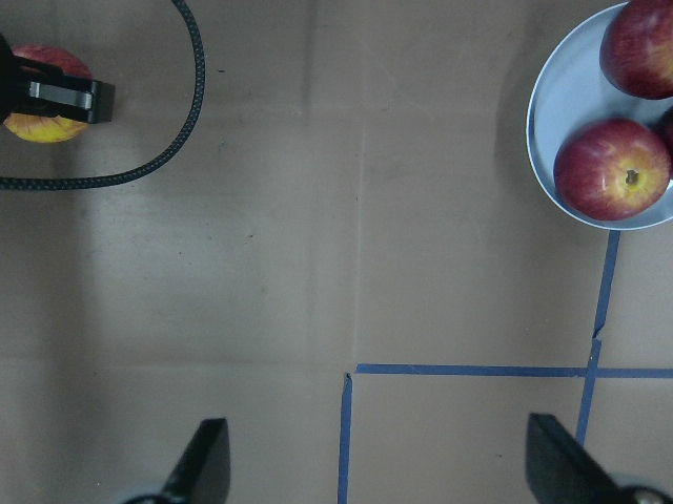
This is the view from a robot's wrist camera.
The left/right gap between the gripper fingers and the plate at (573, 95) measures 18.1 centimeters right.
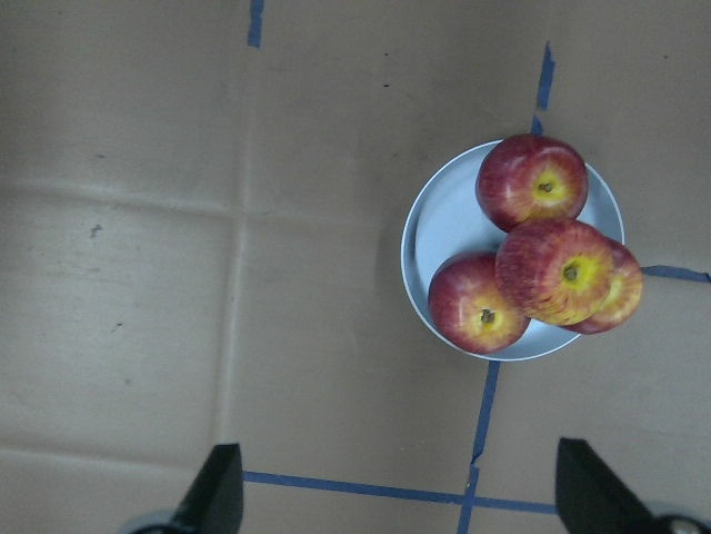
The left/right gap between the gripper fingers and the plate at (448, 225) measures 6.1 centimeters right.
